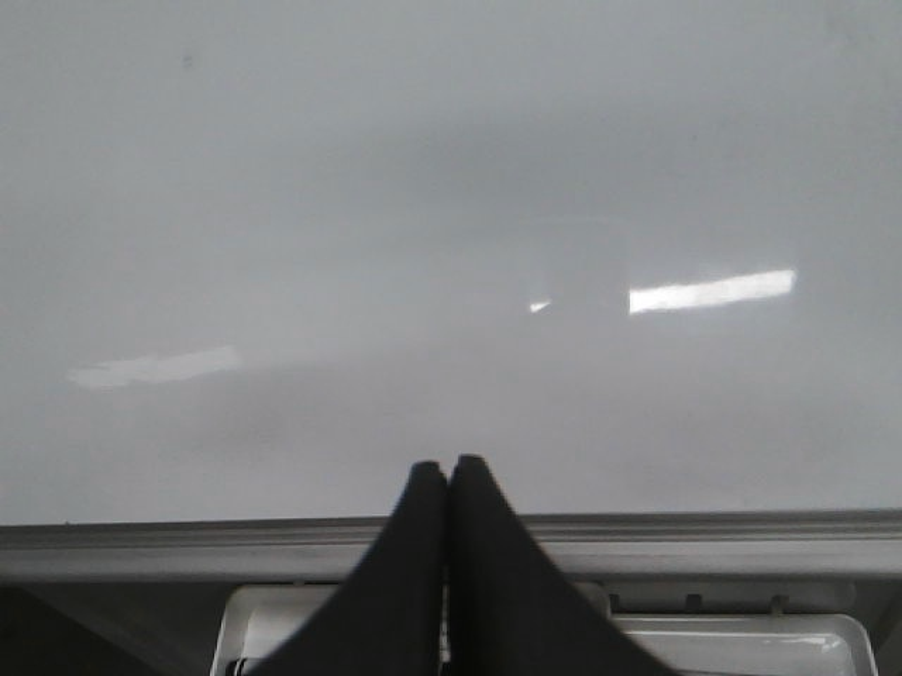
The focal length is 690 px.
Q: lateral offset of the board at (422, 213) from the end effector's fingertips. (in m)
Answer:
Left by 0.010 m
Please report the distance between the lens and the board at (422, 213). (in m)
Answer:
Around 0.210 m
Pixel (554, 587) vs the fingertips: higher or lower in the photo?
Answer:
Lower
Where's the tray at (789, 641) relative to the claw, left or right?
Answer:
Right
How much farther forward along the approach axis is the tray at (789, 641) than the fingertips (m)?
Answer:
Around 0.151 m
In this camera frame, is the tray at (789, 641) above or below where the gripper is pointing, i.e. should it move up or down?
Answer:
Down
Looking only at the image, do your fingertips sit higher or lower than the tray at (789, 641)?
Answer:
Higher
